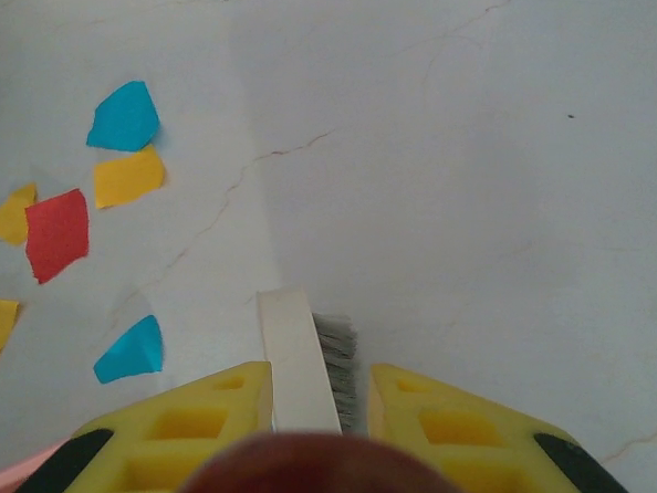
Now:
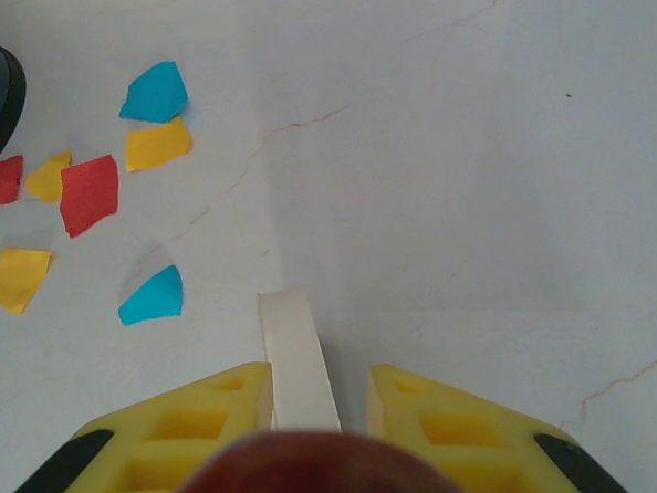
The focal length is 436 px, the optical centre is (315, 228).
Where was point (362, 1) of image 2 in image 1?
[344, 10]
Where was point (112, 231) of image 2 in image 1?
[84, 276]
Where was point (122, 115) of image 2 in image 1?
[89, 143]
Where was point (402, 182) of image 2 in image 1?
[395, 217]
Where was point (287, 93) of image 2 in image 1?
[266, 116]
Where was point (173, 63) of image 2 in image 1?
[142, 83]
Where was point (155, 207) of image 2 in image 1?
[129, 248]
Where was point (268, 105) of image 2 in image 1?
[247, 130]
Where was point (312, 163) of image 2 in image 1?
[297, 196]
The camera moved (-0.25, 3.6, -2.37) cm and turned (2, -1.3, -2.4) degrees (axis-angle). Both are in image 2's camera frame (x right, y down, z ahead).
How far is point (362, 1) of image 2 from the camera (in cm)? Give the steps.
Match in image 1: (344, 10)
Lens distortion: small
Corrected for the turn = (344, 10) rotated by (-2, 1.3, 2.4) degrees = (362, 30)
Disparity in y = 30 - 1 = 29 px
Pixels from centre = 30 - 228 = -198 px
Depth = (focal length × move down - pixels from centre × move ahead) / disparity = (436 × 3.6 - (-198) × (-2.37)) / 29 = (1569.6 - 469.26) / 29 = 1100.34 / 29 = 37.9 cm
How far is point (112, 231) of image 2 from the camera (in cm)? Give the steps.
Match in image 1: (84, 276)
Lens distortion: small
Corrected for the turn = (84, 276) rotated by (-2, 1.3, 2.4) degrees = (94, 281)
Disparity in y = 281 - 231 = 50 px
Pixels from centre = 281 - 228 = 53 px
Depth = (focal length × move down - pixels from centre × move ahead) / disparity = (436 × 3.6 - 53 × (-2.37)) / 50 = (1569.6 - (-125.61)) / 50 = 1695.21 / 50 = 33.9 cm
